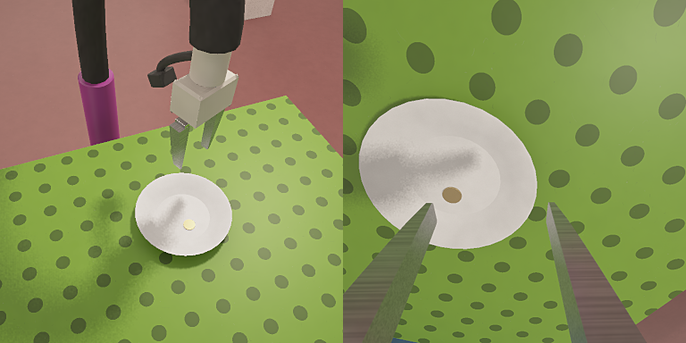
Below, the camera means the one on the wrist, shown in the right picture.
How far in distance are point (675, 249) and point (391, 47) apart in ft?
1.32

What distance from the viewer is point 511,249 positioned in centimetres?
29.6

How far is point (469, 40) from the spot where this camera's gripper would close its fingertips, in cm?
14.1

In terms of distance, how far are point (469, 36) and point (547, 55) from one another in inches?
2.57

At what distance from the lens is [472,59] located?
0.594 ft

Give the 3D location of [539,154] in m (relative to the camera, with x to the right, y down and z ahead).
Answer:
(0.026, -0.018, 0.224)

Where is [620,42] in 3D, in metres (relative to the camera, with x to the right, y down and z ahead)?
(0.086, -0.106, 0.174)

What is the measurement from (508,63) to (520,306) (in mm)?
374

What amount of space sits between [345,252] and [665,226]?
43.8 cm

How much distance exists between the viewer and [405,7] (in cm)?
16.4

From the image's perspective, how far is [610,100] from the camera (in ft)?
0.65

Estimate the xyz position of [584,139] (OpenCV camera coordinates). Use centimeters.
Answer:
(7.1, -3.2, 21.6)

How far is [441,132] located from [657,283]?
38.1 cm

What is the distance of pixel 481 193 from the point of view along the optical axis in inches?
9.63

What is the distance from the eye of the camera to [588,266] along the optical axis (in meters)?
0.09

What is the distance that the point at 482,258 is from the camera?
1.002ft

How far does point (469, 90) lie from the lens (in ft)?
0.64

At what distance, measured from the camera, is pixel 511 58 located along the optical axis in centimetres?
18.1

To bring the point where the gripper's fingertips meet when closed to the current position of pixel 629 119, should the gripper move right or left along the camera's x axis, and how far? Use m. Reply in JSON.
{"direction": "right", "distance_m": 0.126}

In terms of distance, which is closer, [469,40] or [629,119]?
[469,40]

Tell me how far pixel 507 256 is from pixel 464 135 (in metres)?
0.19
